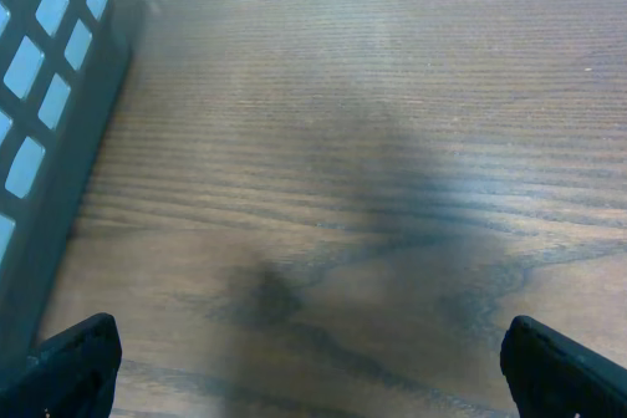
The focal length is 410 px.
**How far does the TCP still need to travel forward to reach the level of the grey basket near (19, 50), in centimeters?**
10.1

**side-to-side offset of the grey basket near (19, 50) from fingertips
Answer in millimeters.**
left 117

